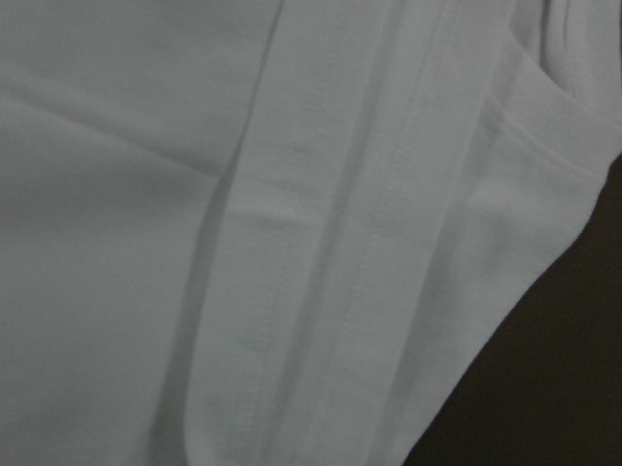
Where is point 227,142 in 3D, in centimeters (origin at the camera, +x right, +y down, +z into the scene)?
(-2.9, -3.0, 15.2)

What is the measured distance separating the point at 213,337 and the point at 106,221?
0.173ft

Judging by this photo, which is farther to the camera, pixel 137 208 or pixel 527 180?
pixel 527 180

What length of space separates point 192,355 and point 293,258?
4.9 cm

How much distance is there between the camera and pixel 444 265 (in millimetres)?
178

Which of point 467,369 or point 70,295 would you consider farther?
point 467,369

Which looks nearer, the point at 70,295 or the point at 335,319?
the point at 70,295

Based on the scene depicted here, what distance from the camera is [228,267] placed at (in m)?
0.16

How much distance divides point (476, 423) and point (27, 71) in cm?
20.9

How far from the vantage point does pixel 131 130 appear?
5.62 inches

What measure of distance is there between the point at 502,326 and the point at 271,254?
4.08 inches

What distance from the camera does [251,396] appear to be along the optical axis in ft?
0.53

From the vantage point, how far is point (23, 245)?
13.8 centimetres

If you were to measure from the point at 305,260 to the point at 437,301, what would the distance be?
0.06m

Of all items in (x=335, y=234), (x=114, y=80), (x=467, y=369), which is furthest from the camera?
(x=467, y=369)

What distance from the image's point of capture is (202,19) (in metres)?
0.15

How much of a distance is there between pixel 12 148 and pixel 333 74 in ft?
0.35

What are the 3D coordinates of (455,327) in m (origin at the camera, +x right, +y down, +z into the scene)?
(0.058, 0.039, 0.182)

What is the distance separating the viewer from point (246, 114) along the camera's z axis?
15.4 cm

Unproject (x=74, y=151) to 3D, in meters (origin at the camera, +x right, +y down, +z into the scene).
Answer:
(-0.073, -0.025, 0.138)

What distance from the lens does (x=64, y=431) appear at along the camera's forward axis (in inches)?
5.78

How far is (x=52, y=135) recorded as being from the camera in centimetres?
13.6

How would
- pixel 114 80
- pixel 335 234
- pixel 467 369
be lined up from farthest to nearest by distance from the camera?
pixel 467 369, pixel 335 234, pixel 114 80
